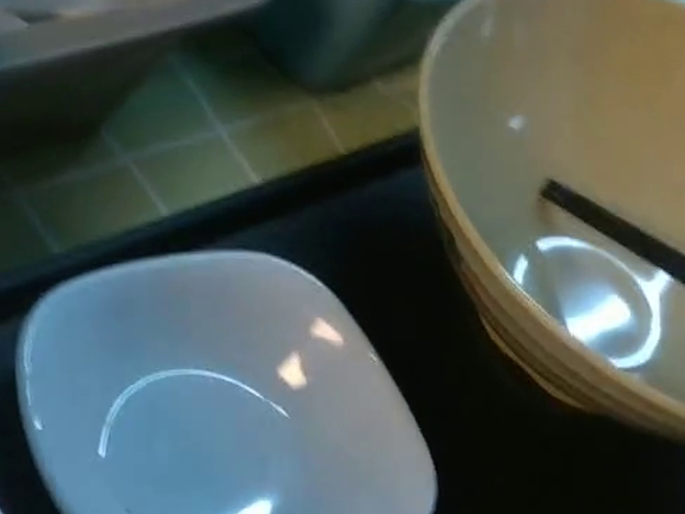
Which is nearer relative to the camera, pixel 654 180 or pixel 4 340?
pixel 4 340

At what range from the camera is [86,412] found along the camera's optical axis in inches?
15.31

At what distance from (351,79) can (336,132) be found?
0.090ft

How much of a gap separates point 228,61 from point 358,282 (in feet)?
0.408

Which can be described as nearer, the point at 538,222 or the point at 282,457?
the point at 282,457

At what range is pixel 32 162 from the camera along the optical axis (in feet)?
1.536

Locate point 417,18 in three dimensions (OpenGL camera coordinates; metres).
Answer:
(0.029, 0.094, -0.515)

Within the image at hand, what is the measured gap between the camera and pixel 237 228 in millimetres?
479

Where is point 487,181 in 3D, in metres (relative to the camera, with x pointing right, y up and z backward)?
(0.057, 0.029, -0.507)

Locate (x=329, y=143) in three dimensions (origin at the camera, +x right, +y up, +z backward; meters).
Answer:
(-0.006, 0.048, -0.540)

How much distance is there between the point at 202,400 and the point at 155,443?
2.5 centimetres

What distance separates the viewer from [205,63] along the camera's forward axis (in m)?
0.542

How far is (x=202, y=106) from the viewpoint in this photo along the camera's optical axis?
0.524 meters

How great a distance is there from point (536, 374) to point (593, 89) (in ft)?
0.443

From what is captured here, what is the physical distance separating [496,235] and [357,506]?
0.512 feet

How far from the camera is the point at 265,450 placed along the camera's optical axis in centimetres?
41.5

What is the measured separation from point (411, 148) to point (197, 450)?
0.625ft

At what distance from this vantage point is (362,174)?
52.4 centimetres

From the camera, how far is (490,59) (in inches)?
19.70

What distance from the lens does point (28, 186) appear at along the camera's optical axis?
0.460 m

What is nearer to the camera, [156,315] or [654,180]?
[156,315]
